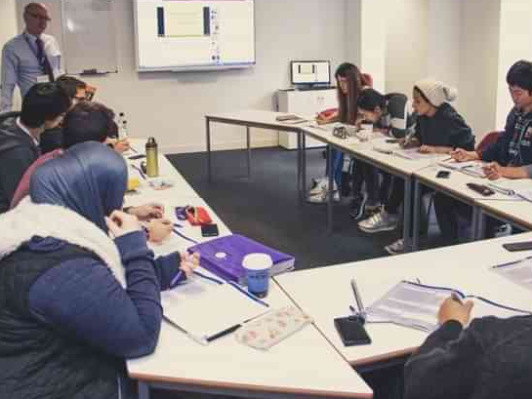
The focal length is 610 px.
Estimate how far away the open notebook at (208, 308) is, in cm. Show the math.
Edge pixels: (161, 292), (268, 309)
Actual span across the line of sight ≈ 34.0 cm
Apparent span = √((268 - 161)² + (309 - 292)²) = 108 px
Distance = focal length × actual span / apparent span = 610 × 34.0 / 108 = 192.0 cm
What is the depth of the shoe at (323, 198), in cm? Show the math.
Edge pixels: (306, 199), (339, 196)
Actual span across the line of sight ≈ 30.8 cm
Apparent span = √((339 - 306)² + (199 - 196)²) = 33 px
Distance = focal length × actual span / apparent span = 610 × 30.8 / 33 = 569.3 cm
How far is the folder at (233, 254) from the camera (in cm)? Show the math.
Edge pixels: (189, 248), (294, 260)
Actual span across the line of sight ≈ 39.6 cm
Apparent span = √((294 - 189)² + (260 - 248)²) = 106 px
Distance = focal length × actual span / apparent span = 610 × 39.6 / 106 = 227.9 cm
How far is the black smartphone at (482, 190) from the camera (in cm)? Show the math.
Edge pixels: (468, 182), (493, 195)
Actual span across the line of sight ≈ 14.4 cm
Apparent span = √((493 - 468)² + (195 - 182)²) = 28 px
Distance = focal length × actual span / apparent span = 610 × 14.4 / 28 = 313.7 cm
